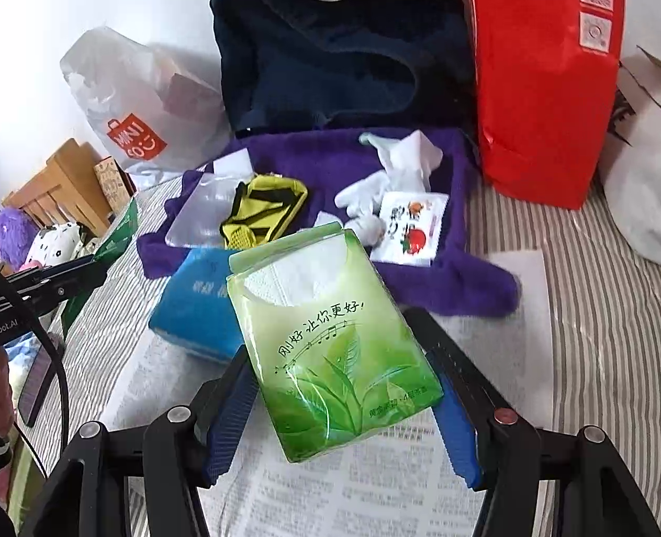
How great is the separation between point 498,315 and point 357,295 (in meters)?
0.157

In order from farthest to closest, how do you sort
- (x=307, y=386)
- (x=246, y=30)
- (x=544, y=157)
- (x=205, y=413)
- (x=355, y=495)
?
1. (x=246, y=30)
2. (x=544, y=157)
3. (x=355, y=495)
4. (x=307, y=386)
5. (x=205, y=413)

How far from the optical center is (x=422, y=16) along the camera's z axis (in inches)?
11.54

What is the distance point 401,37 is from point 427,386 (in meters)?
0.389

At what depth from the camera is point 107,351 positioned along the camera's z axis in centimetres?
30.7

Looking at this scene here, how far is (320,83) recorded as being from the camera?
1.341ft

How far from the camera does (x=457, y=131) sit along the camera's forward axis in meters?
0.315

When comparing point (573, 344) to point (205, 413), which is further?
point (573, 344)

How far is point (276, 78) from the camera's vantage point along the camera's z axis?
428 millimetres

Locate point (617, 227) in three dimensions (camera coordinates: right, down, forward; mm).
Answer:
(278, -40, 217)

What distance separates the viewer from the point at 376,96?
0.375 m

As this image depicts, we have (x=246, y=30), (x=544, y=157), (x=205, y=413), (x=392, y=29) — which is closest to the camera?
(x=205, y=413)

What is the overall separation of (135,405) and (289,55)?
19.21 inches

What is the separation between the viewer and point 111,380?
0.276m

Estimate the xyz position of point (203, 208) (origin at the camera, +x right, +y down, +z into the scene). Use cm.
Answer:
(-15.1, -7.1, 35.5)

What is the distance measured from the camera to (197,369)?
26.1 centimetres

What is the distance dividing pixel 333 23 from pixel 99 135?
1.422 ft

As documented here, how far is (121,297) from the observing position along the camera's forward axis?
0.360 metres

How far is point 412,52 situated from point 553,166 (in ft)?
0.610

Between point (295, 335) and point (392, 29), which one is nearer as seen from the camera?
point (295, 335)

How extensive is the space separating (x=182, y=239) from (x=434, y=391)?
0.325m

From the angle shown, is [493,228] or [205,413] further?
[493,228]

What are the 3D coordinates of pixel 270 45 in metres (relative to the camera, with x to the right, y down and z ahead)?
(-0.094, -0.337, 0.398)
